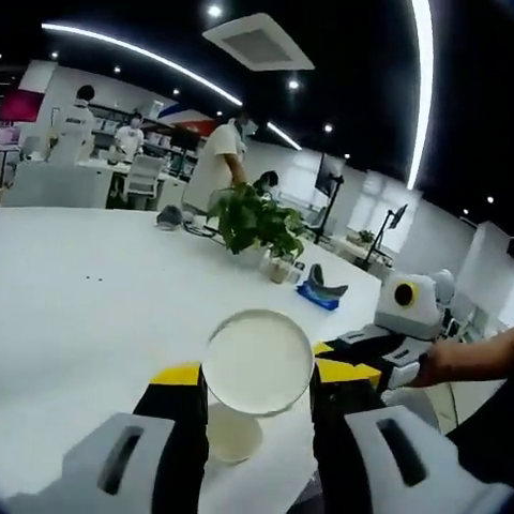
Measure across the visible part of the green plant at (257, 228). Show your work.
True span ≈ 20.4 cm
Opposite edges: (247, 247), (273, 200)
Span in pixels = √((273 - 247)² + (247 - 200)²) = 54 px
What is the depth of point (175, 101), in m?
4.370
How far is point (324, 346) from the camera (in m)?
0.201
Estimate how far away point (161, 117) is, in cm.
432.7
